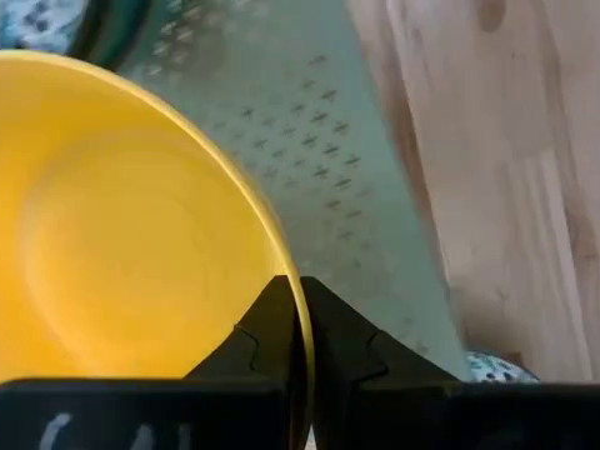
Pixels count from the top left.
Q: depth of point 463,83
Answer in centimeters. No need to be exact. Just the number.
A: 31
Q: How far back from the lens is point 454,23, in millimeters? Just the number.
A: 305
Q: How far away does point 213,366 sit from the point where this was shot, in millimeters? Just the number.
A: 59
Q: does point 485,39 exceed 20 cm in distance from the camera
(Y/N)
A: Y
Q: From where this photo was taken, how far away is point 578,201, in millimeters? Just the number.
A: 310
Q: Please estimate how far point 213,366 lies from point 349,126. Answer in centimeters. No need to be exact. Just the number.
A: 15
